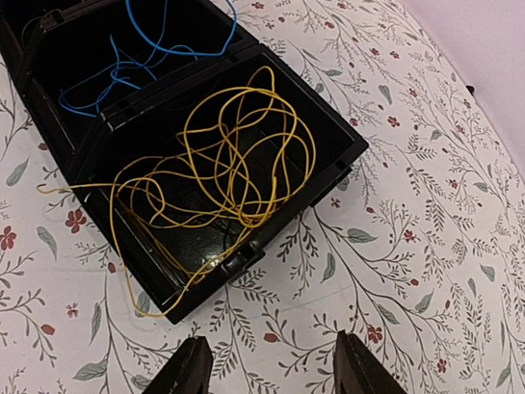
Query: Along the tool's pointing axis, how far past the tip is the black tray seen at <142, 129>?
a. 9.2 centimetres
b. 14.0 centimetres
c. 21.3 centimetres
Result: b. 14.0 centimetres
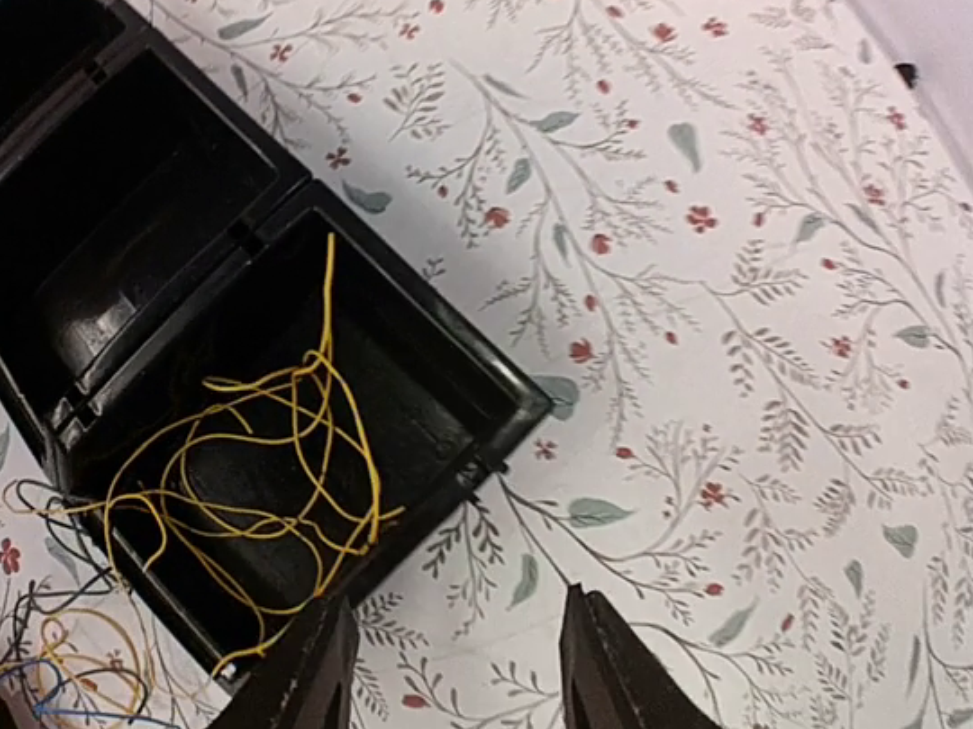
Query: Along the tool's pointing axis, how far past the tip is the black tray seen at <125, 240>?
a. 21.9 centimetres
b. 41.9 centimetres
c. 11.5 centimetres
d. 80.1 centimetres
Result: a. 21.9 centimetres
